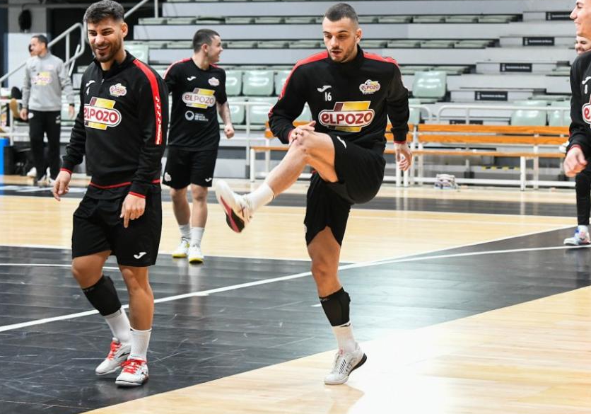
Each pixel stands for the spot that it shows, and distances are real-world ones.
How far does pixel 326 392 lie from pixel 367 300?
2863 millimetres

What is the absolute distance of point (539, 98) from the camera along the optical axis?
67.4 ft

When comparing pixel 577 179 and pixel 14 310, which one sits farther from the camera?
pixel 577 179

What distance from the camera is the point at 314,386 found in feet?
19.6

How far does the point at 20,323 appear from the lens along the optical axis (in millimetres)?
7629

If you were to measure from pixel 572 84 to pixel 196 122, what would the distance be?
5643 mm

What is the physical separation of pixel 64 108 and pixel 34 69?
4.82 meters

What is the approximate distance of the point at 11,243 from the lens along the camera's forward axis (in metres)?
12.0

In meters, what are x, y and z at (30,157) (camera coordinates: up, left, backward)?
(0.83, 4.45, -21.39)

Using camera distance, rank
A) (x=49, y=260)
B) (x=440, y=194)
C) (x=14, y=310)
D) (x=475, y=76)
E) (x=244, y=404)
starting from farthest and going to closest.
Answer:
(x=475, y=76) → (x=440, y=194) → (x=49, y=260) → (x=14, y=310) → (x=244, y=404)

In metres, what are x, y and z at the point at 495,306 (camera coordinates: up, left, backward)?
(-0.65, -1.31, -8.38)

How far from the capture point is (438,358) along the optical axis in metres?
6.60

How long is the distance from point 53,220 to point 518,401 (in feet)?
30.9

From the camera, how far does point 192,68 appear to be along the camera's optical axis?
1077cm

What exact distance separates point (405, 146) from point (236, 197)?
1.27 metres

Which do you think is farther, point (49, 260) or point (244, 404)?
point (49, 260)

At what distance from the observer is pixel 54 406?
5.48 meters

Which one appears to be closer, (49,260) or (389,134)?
(49,260)

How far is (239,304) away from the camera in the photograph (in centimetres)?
845

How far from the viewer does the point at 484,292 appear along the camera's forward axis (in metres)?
8.99

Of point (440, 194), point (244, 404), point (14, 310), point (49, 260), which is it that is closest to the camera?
point (244, 404)

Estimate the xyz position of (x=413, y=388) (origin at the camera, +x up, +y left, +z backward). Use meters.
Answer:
(-0.84, -0.55, -5.89)

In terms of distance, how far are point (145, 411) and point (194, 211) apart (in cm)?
553
